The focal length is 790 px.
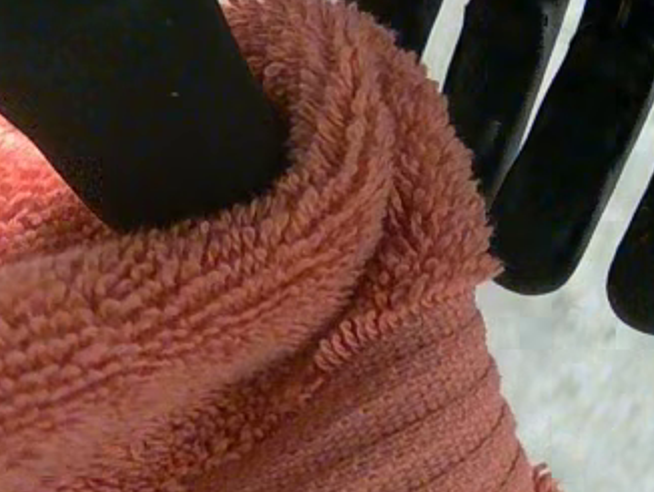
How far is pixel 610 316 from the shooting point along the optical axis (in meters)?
0.614

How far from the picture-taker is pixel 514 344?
2.090 feet

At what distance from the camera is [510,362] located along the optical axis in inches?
25.05

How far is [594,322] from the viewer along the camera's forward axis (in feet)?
2.026

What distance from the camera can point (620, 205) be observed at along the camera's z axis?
626 millimetres

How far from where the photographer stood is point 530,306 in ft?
2.091

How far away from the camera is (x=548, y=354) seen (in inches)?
24.65
